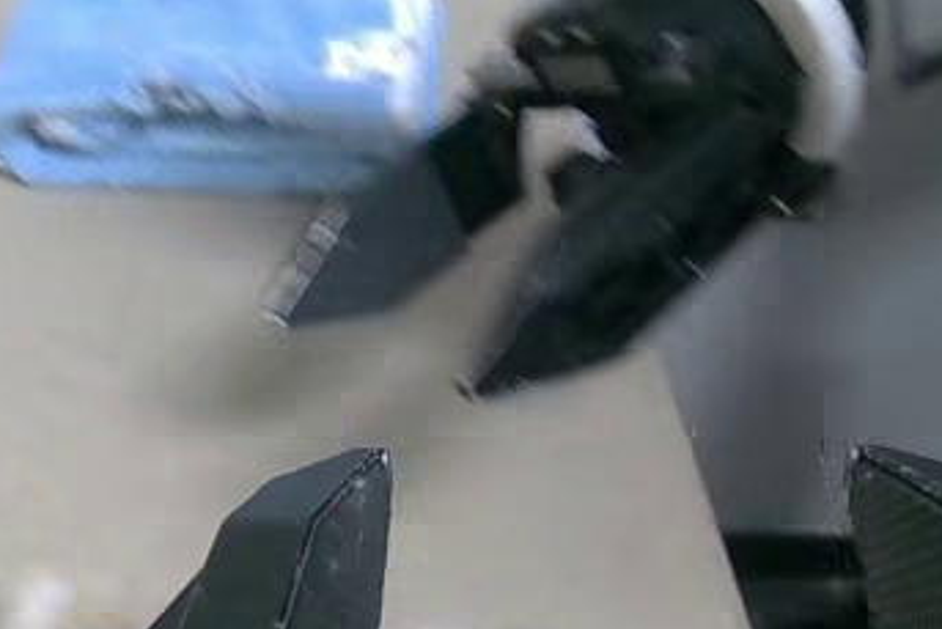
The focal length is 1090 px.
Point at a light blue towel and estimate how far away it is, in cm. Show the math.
Position in the image: (190, 50)
Edge pixels: (3, 44), (440, 59)
Size in the image = √((440 - 3)² + (59 - 44)²) = 437 px
Actual size ≈ 14.8 cm
Distance from the camera = focal length × actual size / size in the image = 1090 × 14.8 / 437 = 36.9 cm
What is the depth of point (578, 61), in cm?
23.9
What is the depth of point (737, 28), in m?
0.226
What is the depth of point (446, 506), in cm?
27.3
